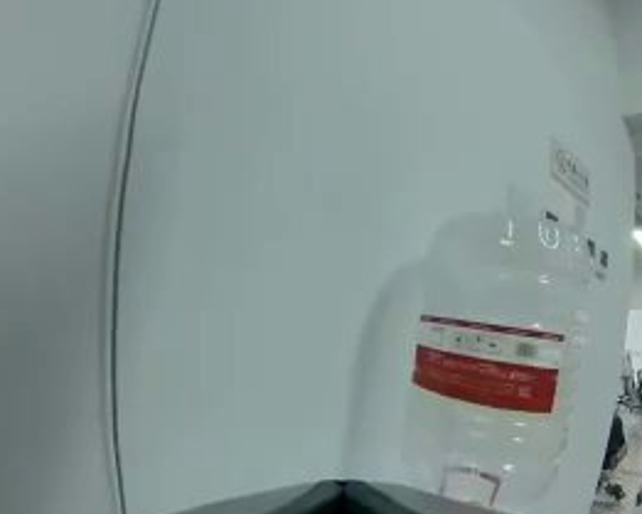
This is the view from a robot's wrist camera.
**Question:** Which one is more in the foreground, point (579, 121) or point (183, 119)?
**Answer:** The nearer one is point (183, 119).

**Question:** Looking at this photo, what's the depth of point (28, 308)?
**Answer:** Roughly 34 cm from the viewpoint.

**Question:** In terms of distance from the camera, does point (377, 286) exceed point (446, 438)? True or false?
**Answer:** true

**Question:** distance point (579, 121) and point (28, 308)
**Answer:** Roughly 138 cm in a straight line.

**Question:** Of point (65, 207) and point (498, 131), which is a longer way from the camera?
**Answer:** Point (498, 131) is more distant.

